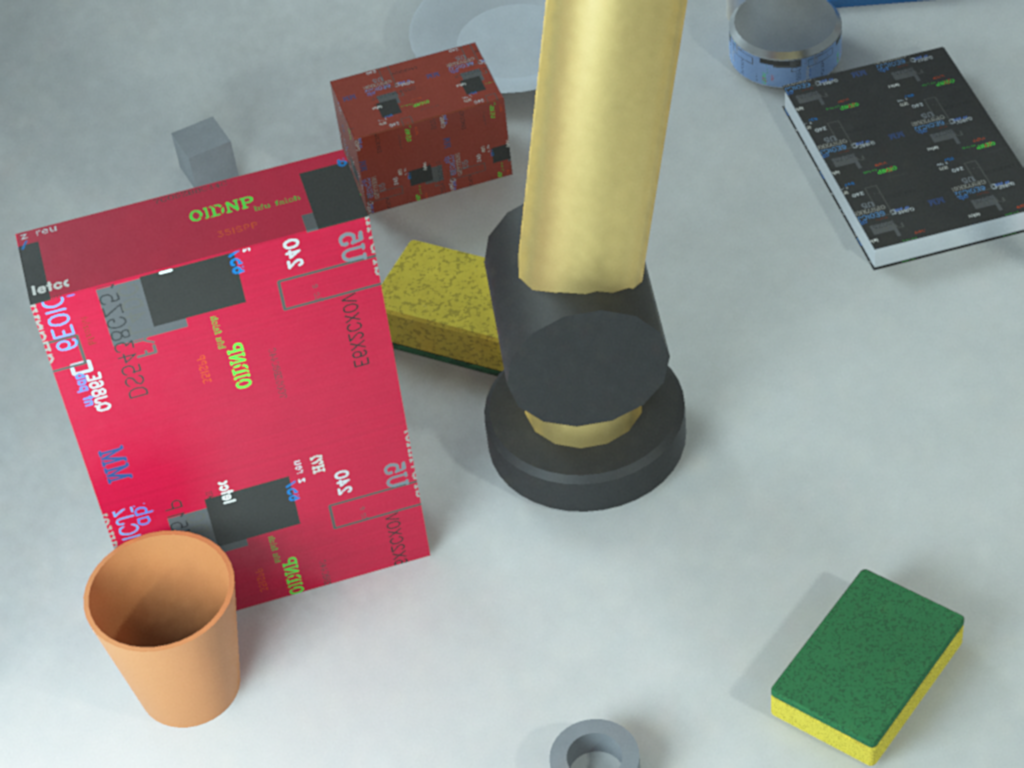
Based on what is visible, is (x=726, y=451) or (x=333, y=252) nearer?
(x=333, y=252)

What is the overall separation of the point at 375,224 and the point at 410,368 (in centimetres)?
15.0

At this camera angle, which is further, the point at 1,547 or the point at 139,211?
the point at 1,547

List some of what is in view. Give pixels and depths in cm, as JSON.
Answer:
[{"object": "cube", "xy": [205, 153], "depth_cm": 165.2}, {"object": "box", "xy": [422, 127], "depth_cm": 159.6}]

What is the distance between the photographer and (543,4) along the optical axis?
1.782 m

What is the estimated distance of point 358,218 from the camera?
1202mm

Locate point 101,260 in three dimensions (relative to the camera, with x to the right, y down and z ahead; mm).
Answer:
(-219, -66, 1196)

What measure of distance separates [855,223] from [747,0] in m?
0.237

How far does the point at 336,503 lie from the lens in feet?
4.445

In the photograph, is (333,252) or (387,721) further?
(387,721)

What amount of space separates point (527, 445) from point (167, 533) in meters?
0.241

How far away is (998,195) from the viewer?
5.131ft

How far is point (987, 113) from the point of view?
5.331ft

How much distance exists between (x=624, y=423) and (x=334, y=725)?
0.868 ft

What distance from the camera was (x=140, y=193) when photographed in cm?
167.7

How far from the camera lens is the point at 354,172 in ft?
5.395

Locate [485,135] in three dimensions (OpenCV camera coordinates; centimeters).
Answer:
(-1.9, -17.9, 161.9)

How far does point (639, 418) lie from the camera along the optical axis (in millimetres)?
1432
